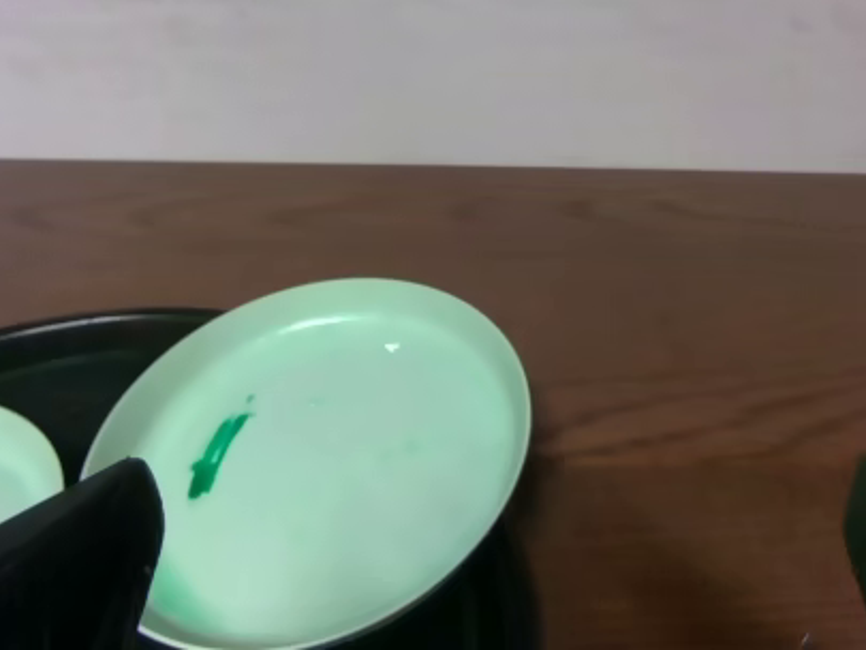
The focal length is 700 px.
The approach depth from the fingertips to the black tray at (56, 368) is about 23 centimeters.
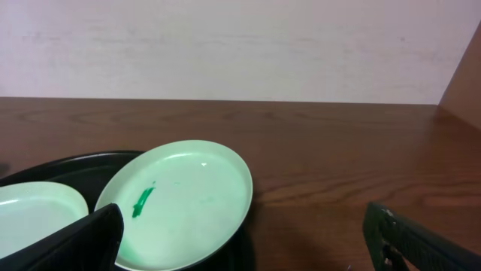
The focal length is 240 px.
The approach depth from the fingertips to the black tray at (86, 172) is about 23 centimeters.
